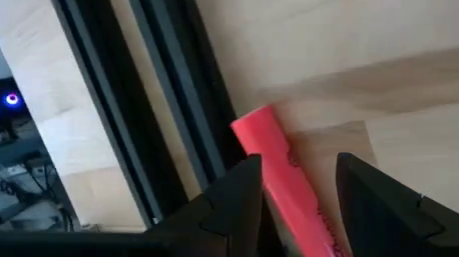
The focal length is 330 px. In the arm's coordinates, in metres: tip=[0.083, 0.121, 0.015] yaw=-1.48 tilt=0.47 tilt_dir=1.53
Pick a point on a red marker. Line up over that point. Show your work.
Red marker: at (286, 190)
Where the gripper would land: (319, 135)
Gap right in the picture ≈ -0.010 m
Gap up in the picture ≈ -0.024 m
Picture right, in the arm's axes = (cos(yaw), sin(yaw)) = (cos(-1.48), sin(-1.48)) = (0.091, -0.996)
Picture up, in the arm's axes = (-sin(yaw), cos(yaw)) = (0.996, 0.091)
Move = gap right × picture right + gap up × picture up = -0.010 × (0.091, -0.996) + (-0.024) × (0.996, 0.091) = (-0.025, 0.008) m
Goal = tip + move = (0.083, 0.121) + (-0.025, 0.008) = (0.058, 0.129) m
Length of the move = √((-0.025)² + 0.008²) = 0.026 m
Lined up to begin with (within 0.02 m)? 0.026 ≥ 0.02, so no
